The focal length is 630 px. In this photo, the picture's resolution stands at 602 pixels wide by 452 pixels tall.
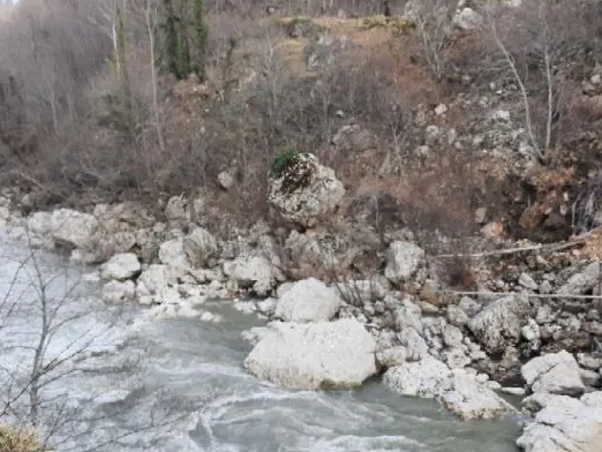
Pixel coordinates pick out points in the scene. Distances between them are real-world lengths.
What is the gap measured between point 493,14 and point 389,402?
529 inches

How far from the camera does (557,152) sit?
1580cm

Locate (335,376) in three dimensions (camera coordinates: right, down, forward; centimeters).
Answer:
(54, 249, 1046)

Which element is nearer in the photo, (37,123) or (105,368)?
(105,368)

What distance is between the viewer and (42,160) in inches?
904

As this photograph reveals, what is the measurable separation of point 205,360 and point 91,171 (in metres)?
11.3

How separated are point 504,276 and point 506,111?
5.68 m

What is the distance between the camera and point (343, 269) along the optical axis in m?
15.0

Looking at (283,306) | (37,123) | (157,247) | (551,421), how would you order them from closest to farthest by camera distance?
(551,421) < (283,306) < (157,247) < (37,123)

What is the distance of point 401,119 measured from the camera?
19060 mm

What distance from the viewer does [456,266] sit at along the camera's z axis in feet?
46.5

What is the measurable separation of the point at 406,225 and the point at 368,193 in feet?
5.14

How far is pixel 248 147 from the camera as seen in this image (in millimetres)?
19678

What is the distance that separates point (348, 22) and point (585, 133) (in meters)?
11.7

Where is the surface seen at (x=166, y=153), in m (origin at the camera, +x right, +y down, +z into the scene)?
(-4.41, -2.34, 20.22)

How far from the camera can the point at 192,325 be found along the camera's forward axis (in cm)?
1296

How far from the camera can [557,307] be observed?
12.6 m

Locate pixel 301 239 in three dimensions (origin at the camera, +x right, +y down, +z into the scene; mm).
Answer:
(-25, 341, 15966)

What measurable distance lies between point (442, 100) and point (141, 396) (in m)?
13.6

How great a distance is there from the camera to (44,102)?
988 inches

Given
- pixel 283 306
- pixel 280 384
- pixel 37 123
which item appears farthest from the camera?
pixel 37 123

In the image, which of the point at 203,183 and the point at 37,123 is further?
the point at 37,123

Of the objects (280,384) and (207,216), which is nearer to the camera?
(280,384)
